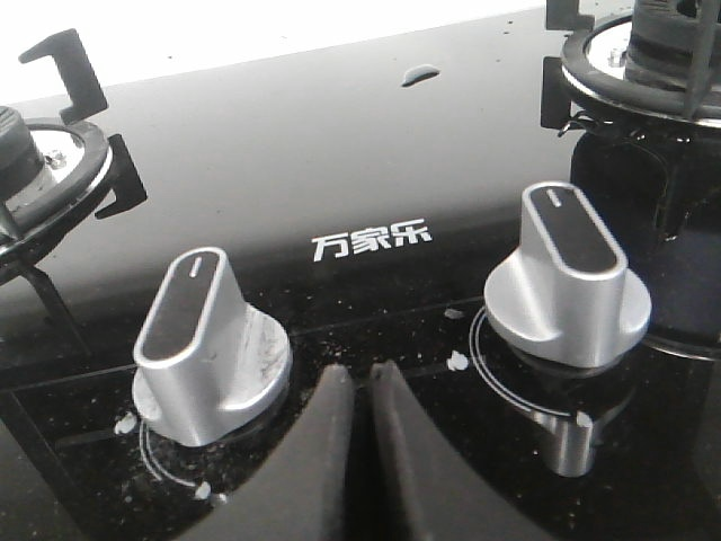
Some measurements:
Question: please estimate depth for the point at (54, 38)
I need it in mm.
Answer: About 338 millimeters.

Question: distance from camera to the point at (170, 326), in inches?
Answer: About 5.3 inches.

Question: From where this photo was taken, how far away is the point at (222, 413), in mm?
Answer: About 138 millimeters.

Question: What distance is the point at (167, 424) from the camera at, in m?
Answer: About 0.140 meters.

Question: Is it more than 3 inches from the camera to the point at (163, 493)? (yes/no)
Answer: Yes.

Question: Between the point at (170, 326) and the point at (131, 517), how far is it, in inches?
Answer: About 2.1 inches.

